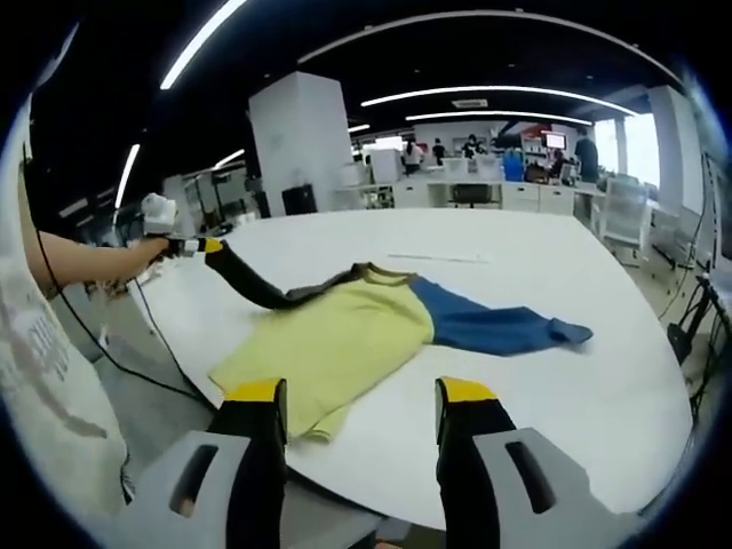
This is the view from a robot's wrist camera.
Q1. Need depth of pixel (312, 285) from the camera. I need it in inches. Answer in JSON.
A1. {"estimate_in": 23.9}

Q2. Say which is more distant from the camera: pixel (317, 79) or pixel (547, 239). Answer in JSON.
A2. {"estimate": "pixel (317, 79)"}

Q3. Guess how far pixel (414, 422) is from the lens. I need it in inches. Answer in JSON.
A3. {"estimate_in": 9.4}

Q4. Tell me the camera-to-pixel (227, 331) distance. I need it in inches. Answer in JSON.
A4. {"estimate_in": 18.5}

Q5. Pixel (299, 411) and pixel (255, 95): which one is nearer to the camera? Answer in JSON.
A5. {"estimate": "pixel (299, 411)"}

